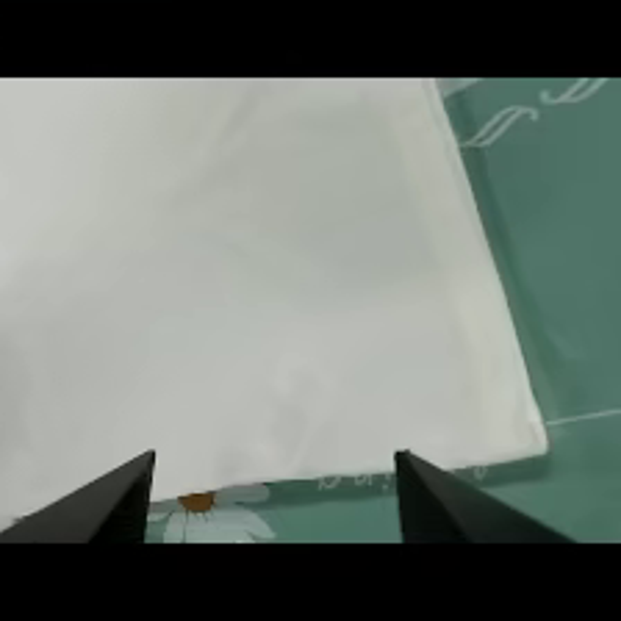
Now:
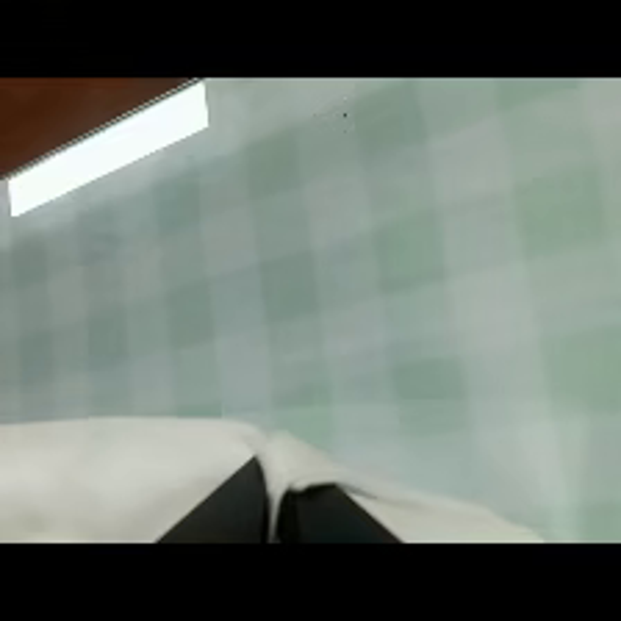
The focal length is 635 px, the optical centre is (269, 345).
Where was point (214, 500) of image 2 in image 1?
on the gripper
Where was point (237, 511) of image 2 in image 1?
on the gripper
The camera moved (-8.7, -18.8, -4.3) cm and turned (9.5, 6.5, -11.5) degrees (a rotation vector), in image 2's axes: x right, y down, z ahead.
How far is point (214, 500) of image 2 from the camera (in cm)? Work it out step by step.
In image 1: it moves with the camera, so can't triangulate
Depth ≈ 15.3 cm
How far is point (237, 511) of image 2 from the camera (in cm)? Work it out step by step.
In image 1: it moves with the camera, so can't triangulate
Depth ≈ 14.7 cm
